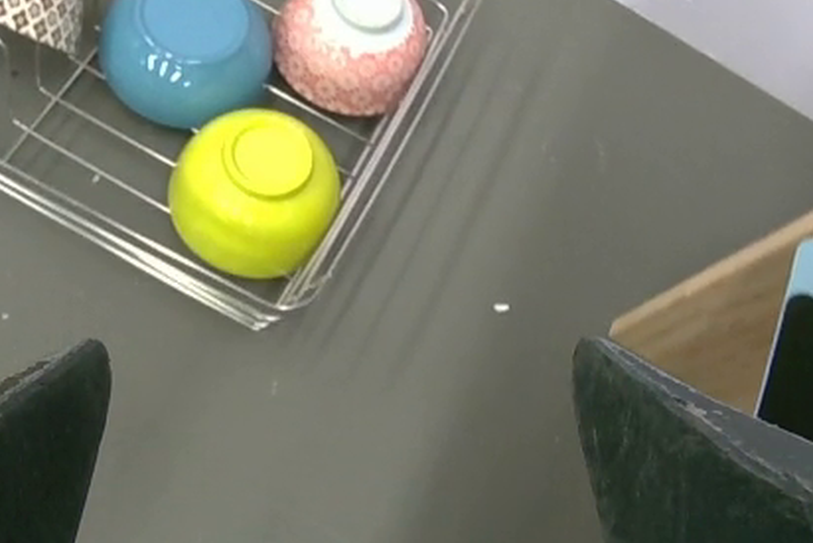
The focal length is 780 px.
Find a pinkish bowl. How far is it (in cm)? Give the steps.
Position in the image: (352, 36)
Edges: (283, 6), (415, 72)
Size in pixels = sqrt((415 - 283)^2 + (72 - 6)^2) = 148 px
Physical size: about 10.5 cm
Depth = focal length * physical size / size in pixels = 780 * 10.5 / 148 = 55.3 cm
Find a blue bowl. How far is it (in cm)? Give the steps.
Position in the image: (186, 40)
Edges: (107, 77), (261, 15)
Size in pixels = sqrt((261 - 107)^2 + (77 - 15)^2) = 166 px
Physical size: about 10.9 cm
Depth = focal length * physical size / size in pixels = 780 * 10.9 / 166 = 51.2 cm
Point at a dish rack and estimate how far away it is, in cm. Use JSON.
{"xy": [18, 113], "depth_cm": 51.6}
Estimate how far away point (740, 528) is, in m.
0.086
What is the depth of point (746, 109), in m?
0.684
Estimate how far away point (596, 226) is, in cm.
59.8
